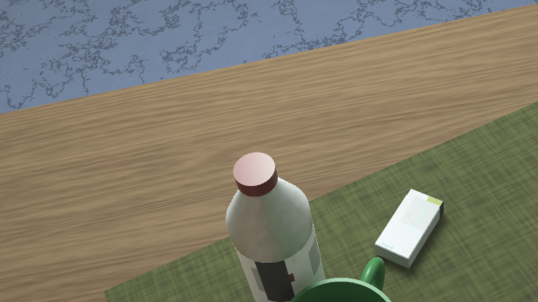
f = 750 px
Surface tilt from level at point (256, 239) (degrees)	62 degrees
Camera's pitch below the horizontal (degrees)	49 degrees
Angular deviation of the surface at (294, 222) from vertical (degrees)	28 degrees
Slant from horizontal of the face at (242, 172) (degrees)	0 degrees
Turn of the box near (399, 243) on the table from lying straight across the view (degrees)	56 degrees
